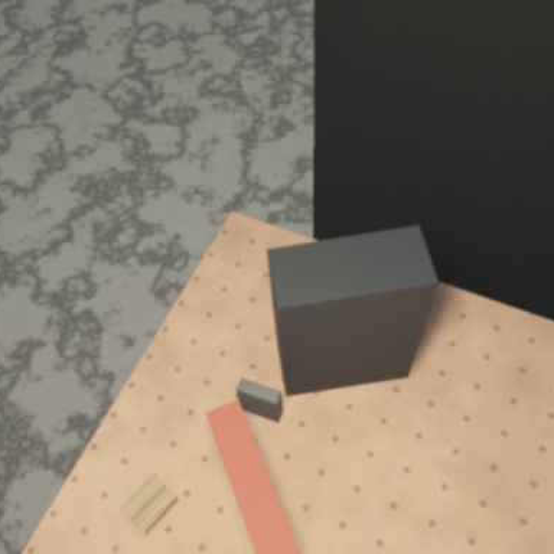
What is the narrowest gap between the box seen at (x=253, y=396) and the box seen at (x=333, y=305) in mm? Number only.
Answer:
19
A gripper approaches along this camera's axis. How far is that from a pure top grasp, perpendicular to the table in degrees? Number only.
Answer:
32
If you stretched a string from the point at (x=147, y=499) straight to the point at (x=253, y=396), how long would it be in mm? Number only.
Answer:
171
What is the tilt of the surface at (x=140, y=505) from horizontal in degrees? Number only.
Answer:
0
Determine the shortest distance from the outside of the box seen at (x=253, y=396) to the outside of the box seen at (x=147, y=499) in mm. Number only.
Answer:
130
